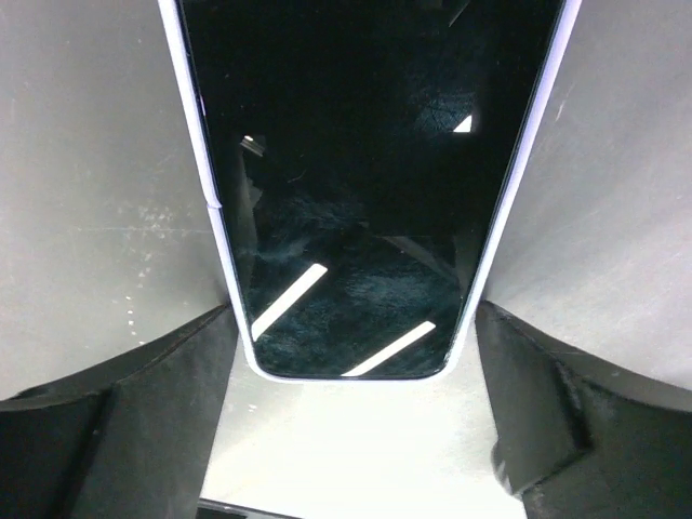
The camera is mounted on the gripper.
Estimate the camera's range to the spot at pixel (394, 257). 12.3 centimeters
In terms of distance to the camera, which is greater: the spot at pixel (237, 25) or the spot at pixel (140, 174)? the spot at pixel (140, 174)
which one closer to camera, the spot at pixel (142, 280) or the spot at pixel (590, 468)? the spot at pixel (590, 468)
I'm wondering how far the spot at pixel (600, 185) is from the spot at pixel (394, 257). 6.1 centimeters
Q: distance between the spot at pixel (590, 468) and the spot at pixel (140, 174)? 12.2 centimeters
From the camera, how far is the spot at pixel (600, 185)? 11.6 centimeters
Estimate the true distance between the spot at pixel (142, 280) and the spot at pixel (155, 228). 2.4 centimeters
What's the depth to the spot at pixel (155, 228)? 12.3 centimeters
